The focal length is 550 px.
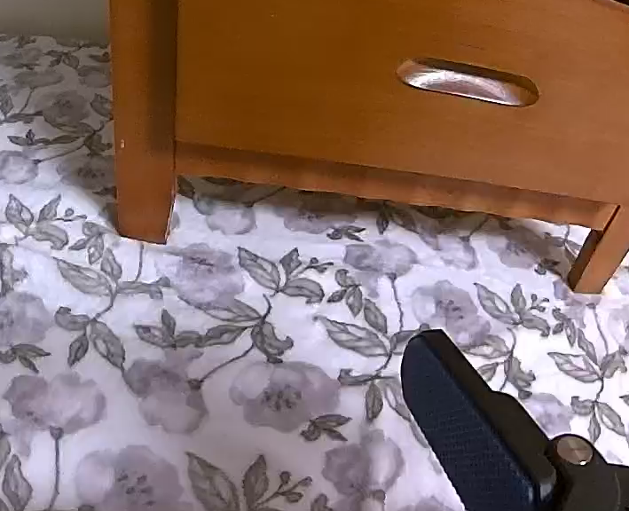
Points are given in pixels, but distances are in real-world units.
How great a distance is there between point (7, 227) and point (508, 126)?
0.41 metres

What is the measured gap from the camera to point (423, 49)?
0.31 m

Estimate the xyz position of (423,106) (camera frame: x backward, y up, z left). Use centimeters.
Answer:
(-33.6, 9.2, -7.3)

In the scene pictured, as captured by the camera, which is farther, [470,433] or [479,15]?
[479,15]

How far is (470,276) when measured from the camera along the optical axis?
1.600ft

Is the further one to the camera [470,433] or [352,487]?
[352,487]

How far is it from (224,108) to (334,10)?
9.5 centimetres

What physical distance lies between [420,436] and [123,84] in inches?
12.69

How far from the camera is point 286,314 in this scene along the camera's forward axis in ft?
1.38

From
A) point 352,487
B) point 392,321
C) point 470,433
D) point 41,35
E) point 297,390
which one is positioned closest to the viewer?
point 470,433

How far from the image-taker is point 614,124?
35.1 cm

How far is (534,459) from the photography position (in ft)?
0.27

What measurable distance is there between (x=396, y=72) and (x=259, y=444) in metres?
0.25

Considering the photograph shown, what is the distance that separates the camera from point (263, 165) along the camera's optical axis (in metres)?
0.39

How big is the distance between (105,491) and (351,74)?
0.971 ft

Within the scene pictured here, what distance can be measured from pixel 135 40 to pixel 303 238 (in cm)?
23.0

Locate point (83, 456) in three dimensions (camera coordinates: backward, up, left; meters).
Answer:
(-0.306, -0.132, 0.137)

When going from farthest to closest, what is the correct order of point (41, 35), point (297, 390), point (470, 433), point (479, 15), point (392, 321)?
point (41, 35) > point (392, 321) > point (297, 390) > point (479, 15) > point (470, 433)

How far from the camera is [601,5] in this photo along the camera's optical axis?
0.29 meters

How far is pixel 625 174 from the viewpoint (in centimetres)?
38.2

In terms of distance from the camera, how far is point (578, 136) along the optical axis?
0.36 m

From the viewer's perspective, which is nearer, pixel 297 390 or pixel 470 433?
pixel 470 433

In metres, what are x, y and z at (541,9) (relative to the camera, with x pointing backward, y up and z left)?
(-0.294, 0.142, -0.151)
